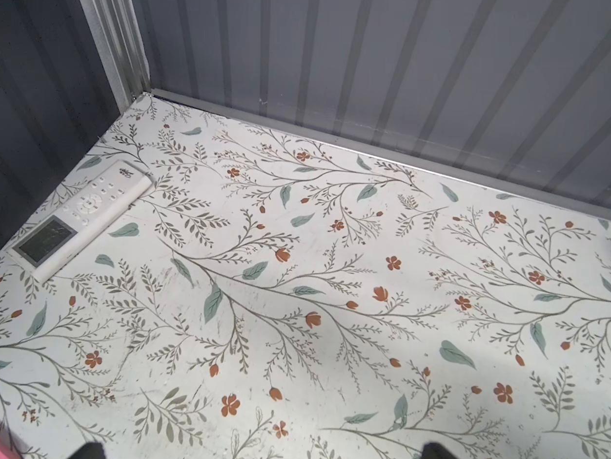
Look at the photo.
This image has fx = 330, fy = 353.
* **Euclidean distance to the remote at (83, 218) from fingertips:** 330 mm
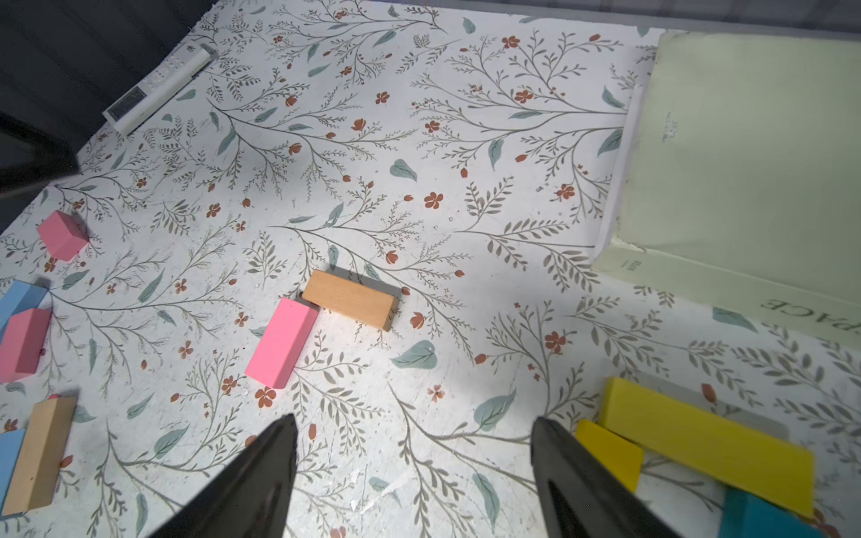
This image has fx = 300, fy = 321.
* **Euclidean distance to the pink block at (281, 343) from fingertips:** 171 mm
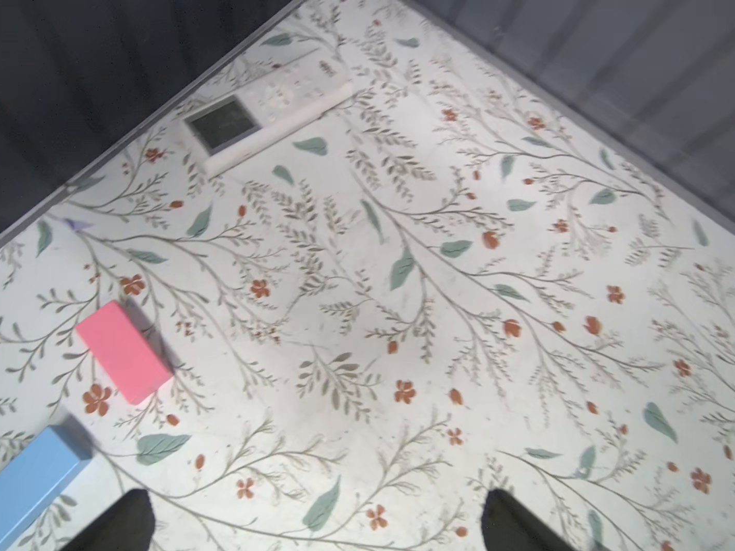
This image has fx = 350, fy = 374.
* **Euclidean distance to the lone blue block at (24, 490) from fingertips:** 194 mm
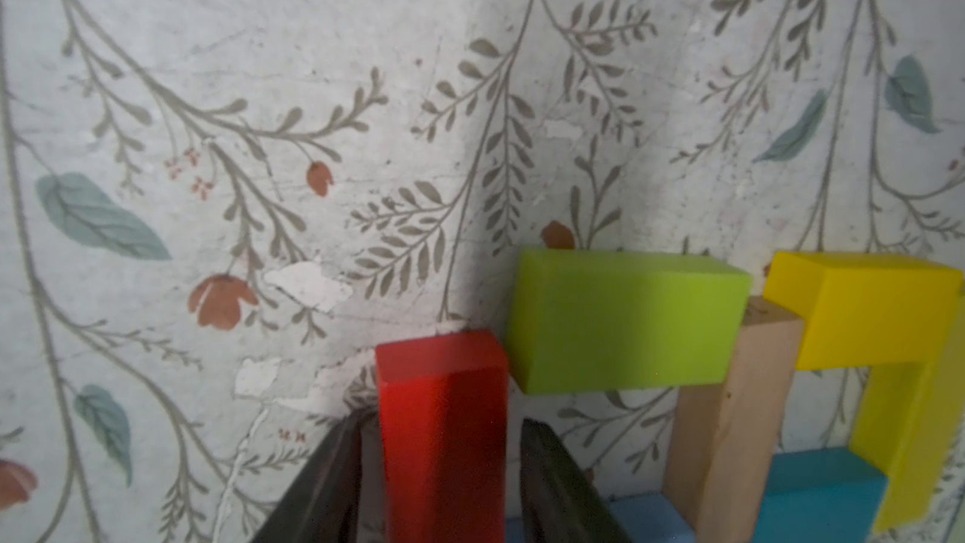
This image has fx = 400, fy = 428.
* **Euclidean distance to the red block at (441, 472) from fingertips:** 6 mm
